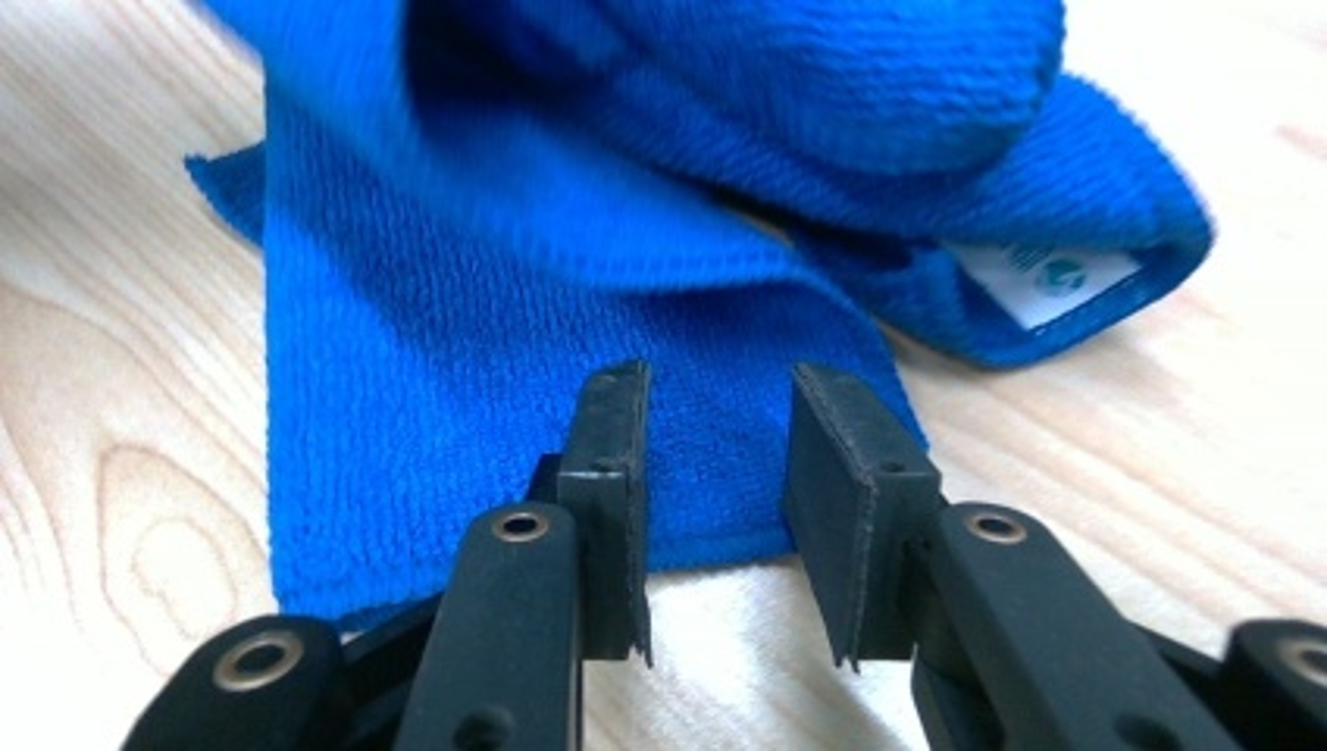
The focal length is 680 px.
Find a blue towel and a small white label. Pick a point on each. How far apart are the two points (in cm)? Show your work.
Blue towel: at (467, 264), depth ≈ 13.5 cm
Small white label: at (1037, 283), depth ≈ 12.5 cm
Gap in the image plane ≈ 10.8 cm
Depth gap = 13.5 − 12.5 = 1.0 cm
Distance = √(gap in the image plane² + depth gap²) = √(10.8² + 1.0²) = 10.8 cm
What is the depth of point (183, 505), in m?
0.12
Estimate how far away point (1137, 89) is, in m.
0.16
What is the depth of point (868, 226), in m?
0.11
